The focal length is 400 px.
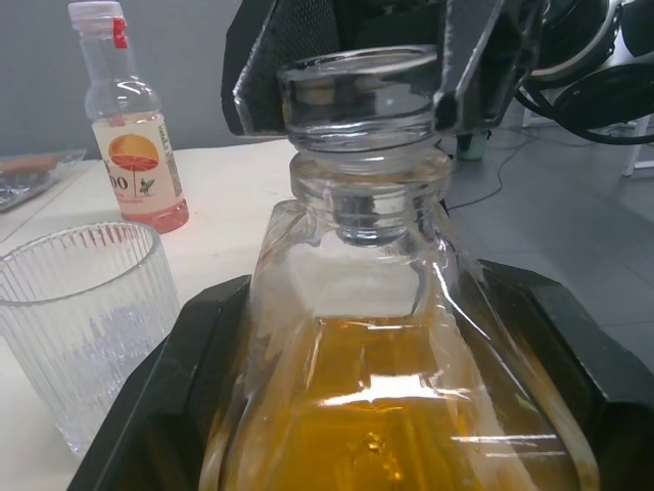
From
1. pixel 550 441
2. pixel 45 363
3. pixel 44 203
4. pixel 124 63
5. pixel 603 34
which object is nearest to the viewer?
pixel 550 441

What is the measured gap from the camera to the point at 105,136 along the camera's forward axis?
34.8 centimetres

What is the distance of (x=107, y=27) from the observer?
1.067 feet

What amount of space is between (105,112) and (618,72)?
0.38m

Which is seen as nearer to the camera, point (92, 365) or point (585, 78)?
point (92, 365)

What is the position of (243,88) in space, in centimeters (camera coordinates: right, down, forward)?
(-1.3, -2.4, 6.1)

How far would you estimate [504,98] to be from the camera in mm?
69

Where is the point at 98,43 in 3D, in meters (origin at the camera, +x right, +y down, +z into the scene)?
(-0.188, -0.165, 0.328)

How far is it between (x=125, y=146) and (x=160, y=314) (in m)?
0.24

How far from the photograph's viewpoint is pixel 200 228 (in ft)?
1.28

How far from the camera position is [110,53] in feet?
1.09

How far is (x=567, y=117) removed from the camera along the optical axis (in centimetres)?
27.1

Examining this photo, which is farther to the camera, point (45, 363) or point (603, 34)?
point (603, 34)

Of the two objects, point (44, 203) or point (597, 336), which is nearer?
point (597, 336)

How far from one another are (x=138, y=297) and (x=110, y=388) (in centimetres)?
3.8

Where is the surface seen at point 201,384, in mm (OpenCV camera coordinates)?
(-19, 21, 61)

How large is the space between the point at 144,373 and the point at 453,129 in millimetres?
61

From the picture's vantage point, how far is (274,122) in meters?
0.07

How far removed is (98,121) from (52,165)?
23.8 centimetres

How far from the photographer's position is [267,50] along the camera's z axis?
67 millimetres

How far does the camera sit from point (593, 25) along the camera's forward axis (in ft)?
0.76

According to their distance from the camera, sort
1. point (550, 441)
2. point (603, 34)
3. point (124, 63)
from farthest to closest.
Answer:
point (124, 63), point (603, 34), point (550, 441)

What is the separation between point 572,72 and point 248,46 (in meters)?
0.27
